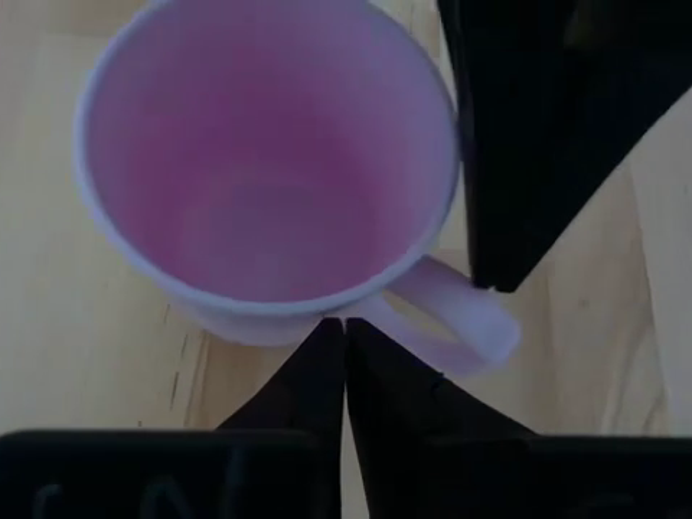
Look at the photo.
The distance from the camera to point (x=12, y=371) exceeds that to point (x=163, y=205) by 3.2cm.
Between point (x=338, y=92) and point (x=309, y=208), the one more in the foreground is point (x=338, y=92).
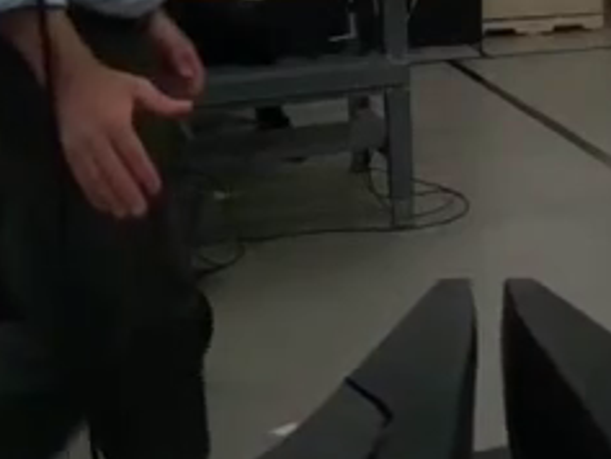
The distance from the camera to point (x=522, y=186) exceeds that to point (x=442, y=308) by 328.7cm.
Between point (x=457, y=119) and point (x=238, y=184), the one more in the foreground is point (x=238, y=184).
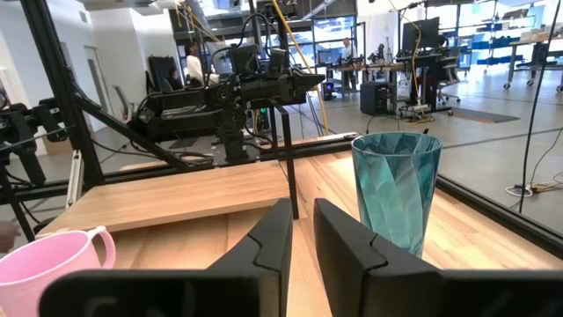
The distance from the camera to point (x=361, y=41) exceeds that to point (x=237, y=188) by 450.9cm.
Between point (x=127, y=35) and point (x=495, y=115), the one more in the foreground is point (x=495, y=115).
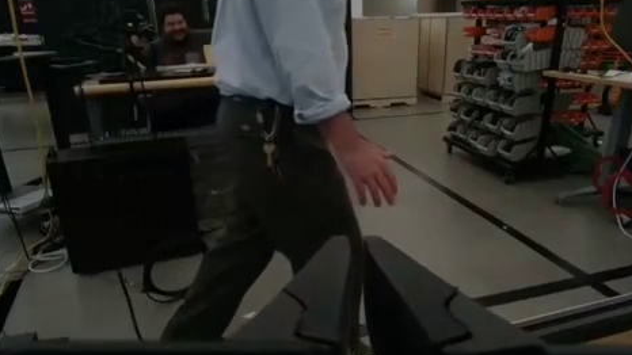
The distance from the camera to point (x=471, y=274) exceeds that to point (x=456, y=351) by 218.9cm.
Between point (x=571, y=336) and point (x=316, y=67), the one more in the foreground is point (x=571, y=336).
